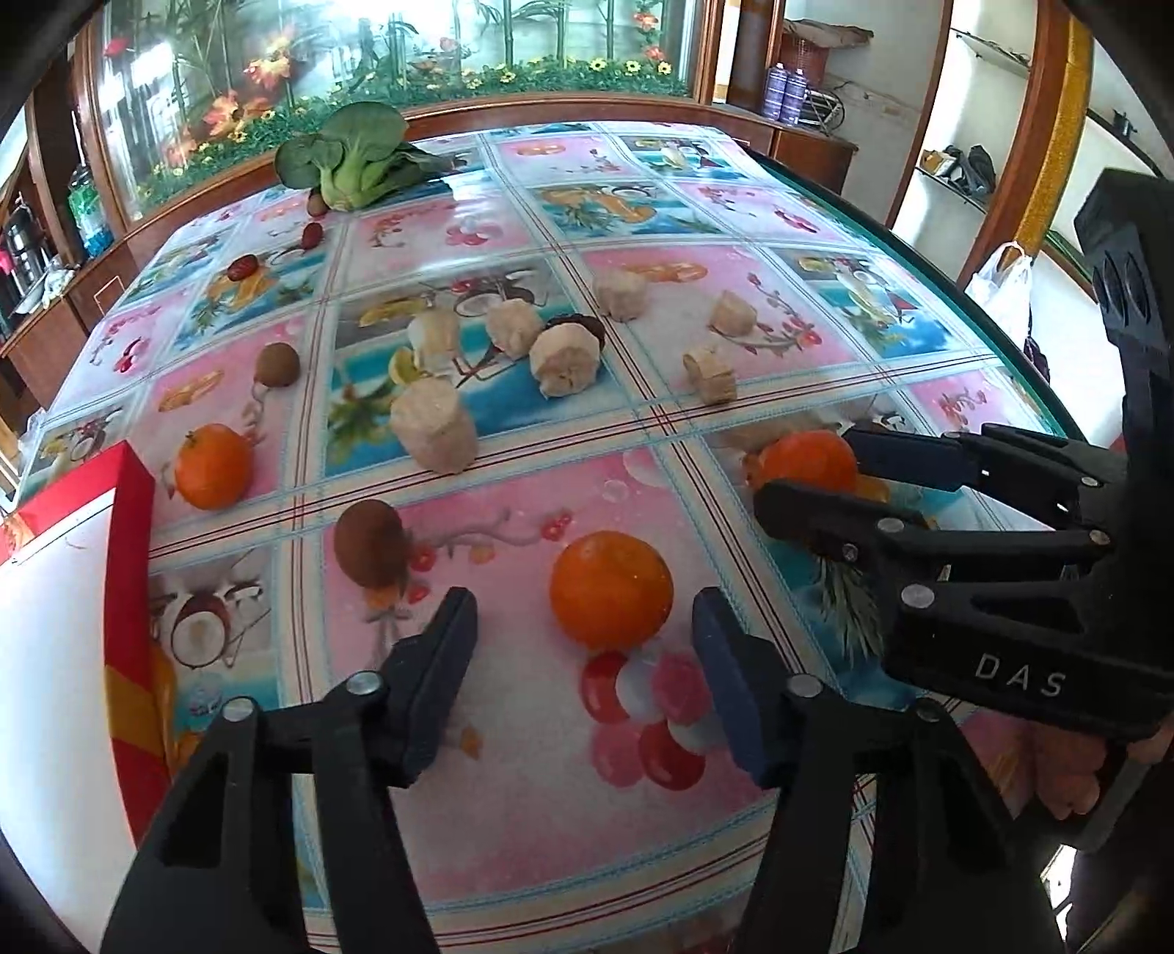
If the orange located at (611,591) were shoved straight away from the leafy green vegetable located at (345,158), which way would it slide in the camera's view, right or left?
Right

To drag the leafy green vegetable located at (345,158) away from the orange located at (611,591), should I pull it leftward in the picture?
Yes

